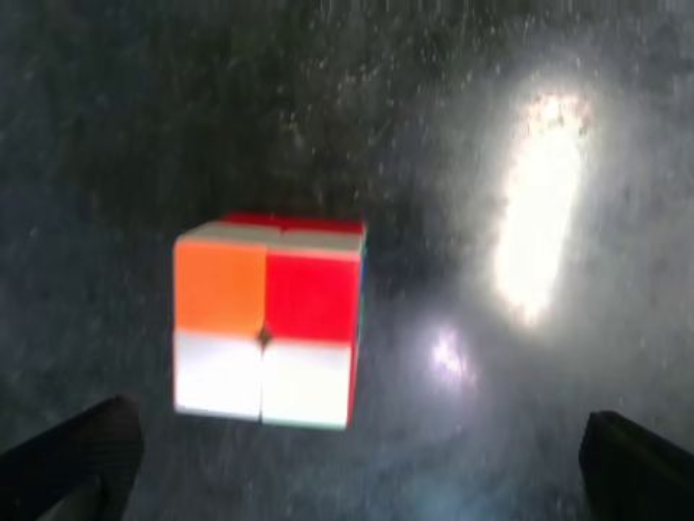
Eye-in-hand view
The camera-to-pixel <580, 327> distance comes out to 17.7 cm.
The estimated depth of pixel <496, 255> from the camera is 17.4 cm.
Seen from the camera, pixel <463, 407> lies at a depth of 18.8 cm.
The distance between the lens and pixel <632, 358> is 17.9 cm.
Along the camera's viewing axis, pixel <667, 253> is 16.9 cm out.
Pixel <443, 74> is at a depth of 16.2 cm.
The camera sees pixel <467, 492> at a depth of 19.7 cm.
